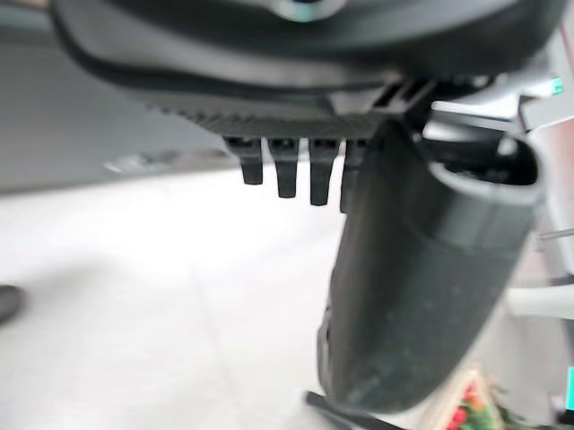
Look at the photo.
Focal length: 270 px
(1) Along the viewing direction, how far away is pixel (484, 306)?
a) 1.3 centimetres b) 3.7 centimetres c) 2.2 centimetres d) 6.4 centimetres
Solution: d
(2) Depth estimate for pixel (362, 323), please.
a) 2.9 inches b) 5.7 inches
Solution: a
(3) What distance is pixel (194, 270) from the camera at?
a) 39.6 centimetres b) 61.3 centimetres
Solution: b
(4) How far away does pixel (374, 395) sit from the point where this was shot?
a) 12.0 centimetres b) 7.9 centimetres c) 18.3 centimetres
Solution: b
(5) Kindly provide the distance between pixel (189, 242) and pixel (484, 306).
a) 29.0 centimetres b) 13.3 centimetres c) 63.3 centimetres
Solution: c
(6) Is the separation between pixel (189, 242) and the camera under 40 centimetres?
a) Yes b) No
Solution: b
